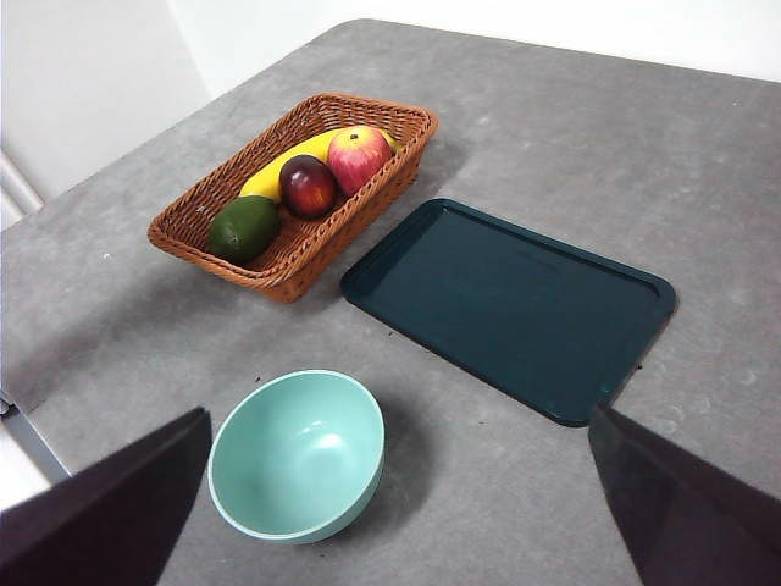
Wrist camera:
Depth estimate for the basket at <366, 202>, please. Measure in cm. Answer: 53.5 cm
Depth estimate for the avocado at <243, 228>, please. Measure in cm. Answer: 54.3 cm
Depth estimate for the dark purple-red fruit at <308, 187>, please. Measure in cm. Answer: 57.0 cm
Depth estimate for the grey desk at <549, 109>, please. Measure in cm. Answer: 68.2 cm
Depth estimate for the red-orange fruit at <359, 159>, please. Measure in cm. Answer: 56.7 cm
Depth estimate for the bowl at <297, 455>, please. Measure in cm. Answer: 40.9 cm
